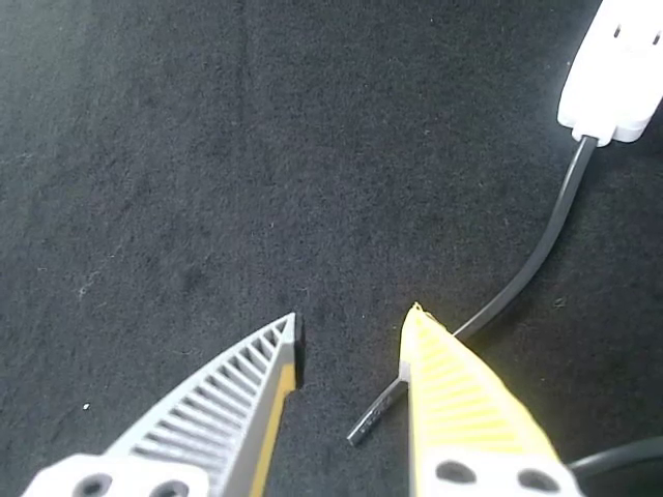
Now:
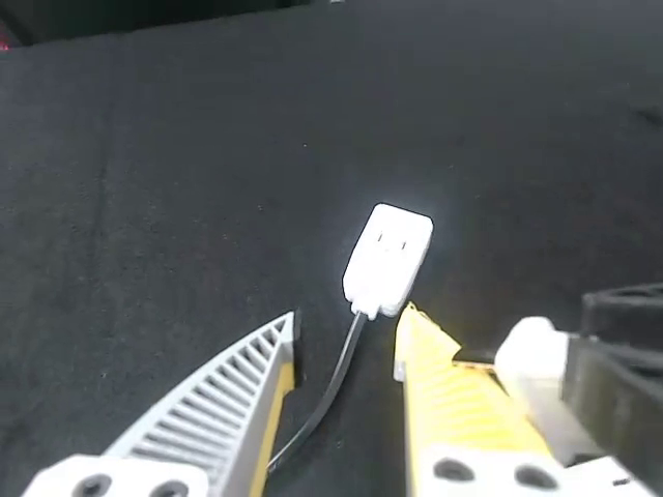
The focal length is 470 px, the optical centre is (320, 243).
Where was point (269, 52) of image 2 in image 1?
out of view
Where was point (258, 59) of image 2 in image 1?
out of view
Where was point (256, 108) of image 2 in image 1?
out of view
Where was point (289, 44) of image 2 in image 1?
out of view
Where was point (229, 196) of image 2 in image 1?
out of view
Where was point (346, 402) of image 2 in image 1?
[568, 252]
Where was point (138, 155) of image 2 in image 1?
out of view
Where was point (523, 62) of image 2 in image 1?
out of view
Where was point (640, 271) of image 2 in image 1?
out of view
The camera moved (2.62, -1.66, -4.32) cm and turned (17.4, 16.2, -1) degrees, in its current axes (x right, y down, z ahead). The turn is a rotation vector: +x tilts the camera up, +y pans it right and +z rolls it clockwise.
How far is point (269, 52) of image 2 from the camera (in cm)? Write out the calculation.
In image 1: out of view, so can't triangulate
Estimated depth ≈ 42.8 cm
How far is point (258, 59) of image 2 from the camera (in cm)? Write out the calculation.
In image 1: out of view, so can't triangulate
Estimated depth ≈ 42.1 cm
